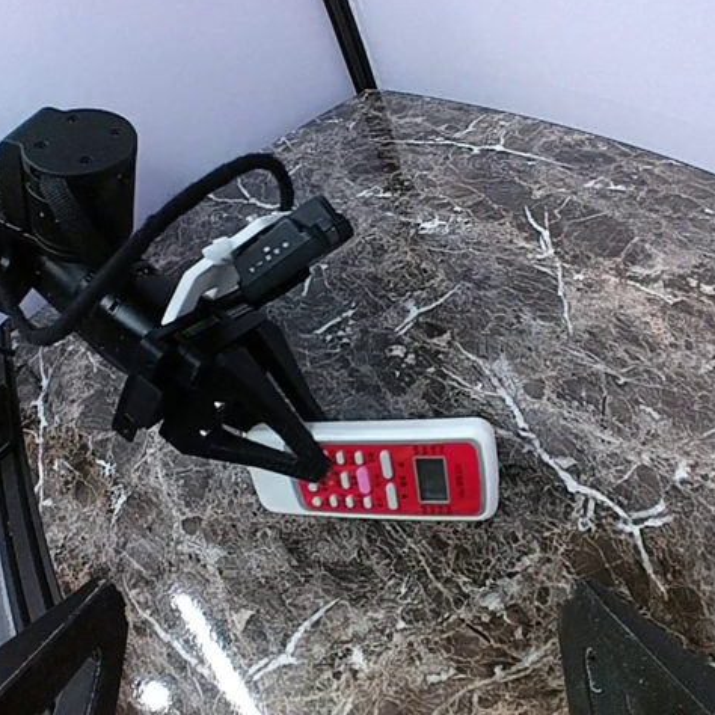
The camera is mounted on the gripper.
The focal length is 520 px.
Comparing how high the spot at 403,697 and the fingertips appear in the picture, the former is lower.
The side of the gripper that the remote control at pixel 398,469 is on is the right.
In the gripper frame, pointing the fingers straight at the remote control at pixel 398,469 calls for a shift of 3 centimeters right and 7 centimeters down.
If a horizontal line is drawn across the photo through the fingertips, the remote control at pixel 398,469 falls above it.
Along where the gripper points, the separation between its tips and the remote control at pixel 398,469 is 14 centimeters.
